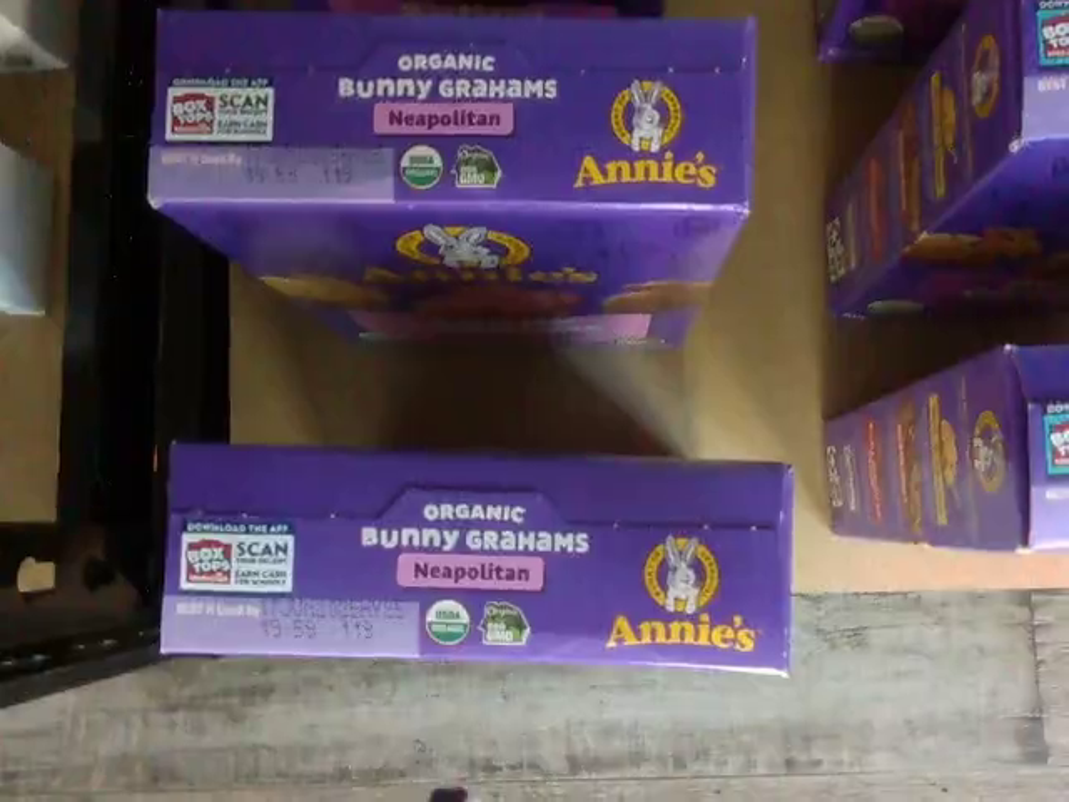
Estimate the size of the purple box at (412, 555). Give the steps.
Real span ≈ 13.5 cm
Endpoints: (168, 547), (791, 569)
Apparent span = sqrt((791 - 168)^2 + (569 - 547)^2) = 623 px
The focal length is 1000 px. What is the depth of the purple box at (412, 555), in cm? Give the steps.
Distance = focal length * real span / apparent span = 1000 * 13.5 / 623 = 21.7 cm
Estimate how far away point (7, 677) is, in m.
0.317
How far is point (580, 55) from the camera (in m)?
0.225
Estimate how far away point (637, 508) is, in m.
0.217
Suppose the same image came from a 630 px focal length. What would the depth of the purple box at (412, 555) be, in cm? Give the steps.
Distance = focal length * real span / apparent span = 630 * 13.5 / 623 = 13.7 cm
